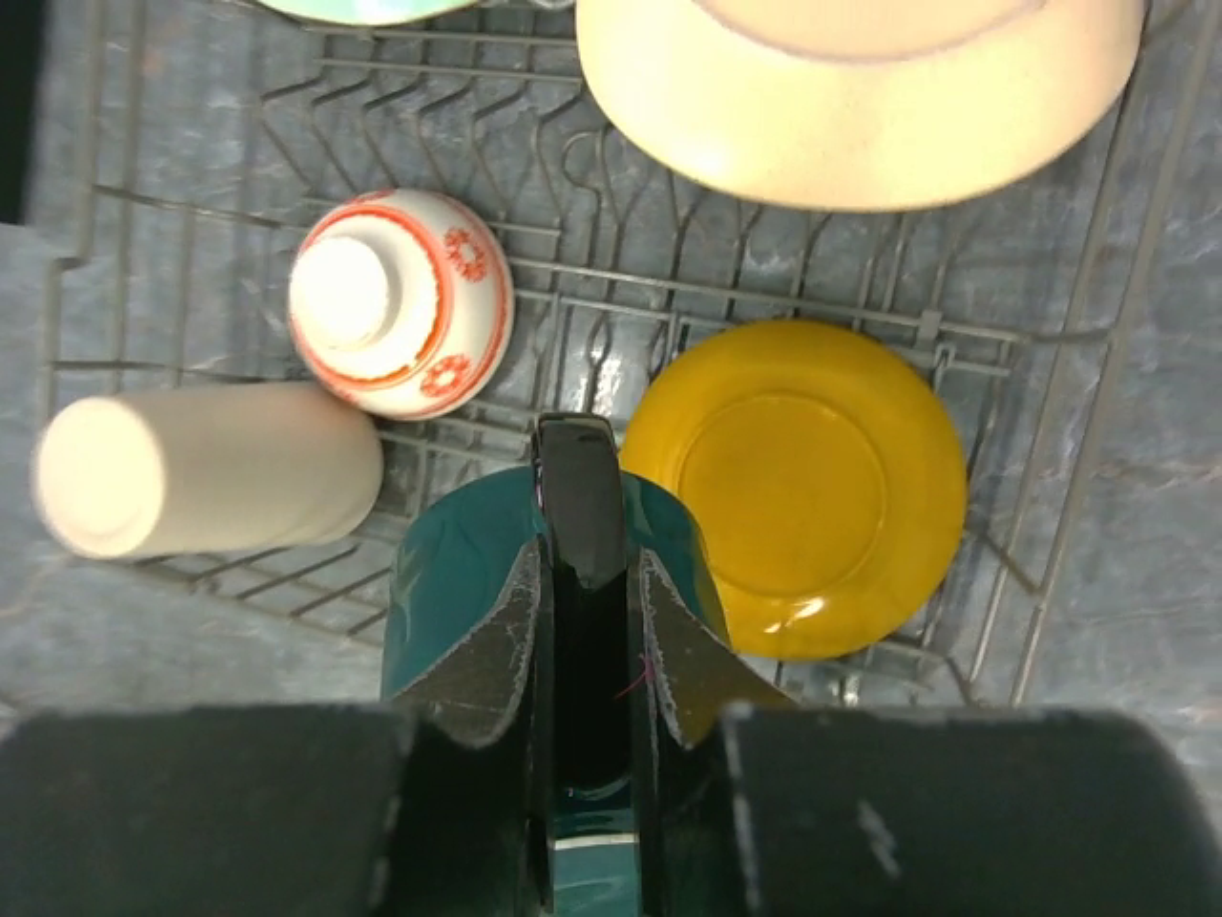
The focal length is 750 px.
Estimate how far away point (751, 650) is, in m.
0.33
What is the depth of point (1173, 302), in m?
0.29
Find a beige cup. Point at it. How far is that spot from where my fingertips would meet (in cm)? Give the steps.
Where the fingertips would meet: pixel (597, 564), depth ~ 14.9 cm
Beige cup: pixel (270, 463), depth ~ 31.7 cm
Forward = object depth - fingertip depth = 31.7 - 14.9 = 16.8 cm
Right of the fingertips ~ -14.2 cm
Down from the fingertips ~ -1.9 cm
Total distance = sqrt(forward**2 + right**2 + down**2) = sqrt(16.8**2 + (-14.2)**2 + (-1.9)**2) = 22.1 cm
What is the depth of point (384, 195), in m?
0.34
